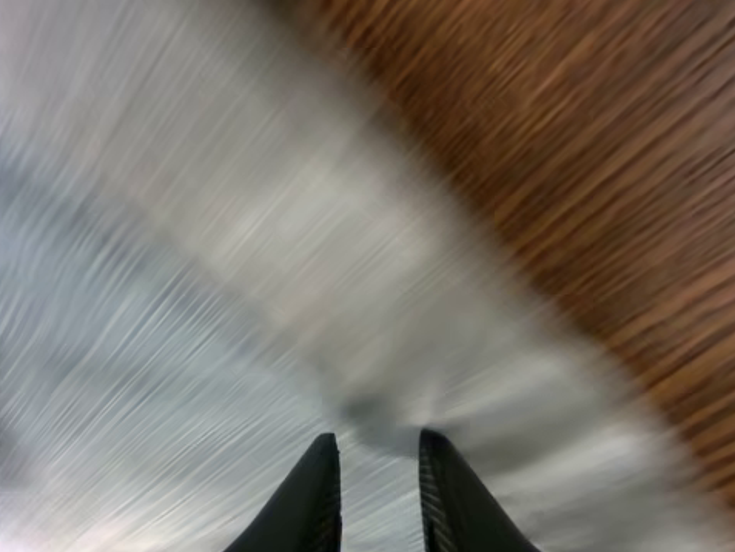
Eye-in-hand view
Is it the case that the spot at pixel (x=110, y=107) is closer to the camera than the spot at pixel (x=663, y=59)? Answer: no
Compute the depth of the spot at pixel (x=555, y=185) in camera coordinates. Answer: roughly 7.8 cm
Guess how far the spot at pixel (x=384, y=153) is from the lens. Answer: roughly 8.3 cm
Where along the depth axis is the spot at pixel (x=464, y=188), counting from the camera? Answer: roughly 8.2 cm
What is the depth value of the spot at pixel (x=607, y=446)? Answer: roughly 9.6 cm
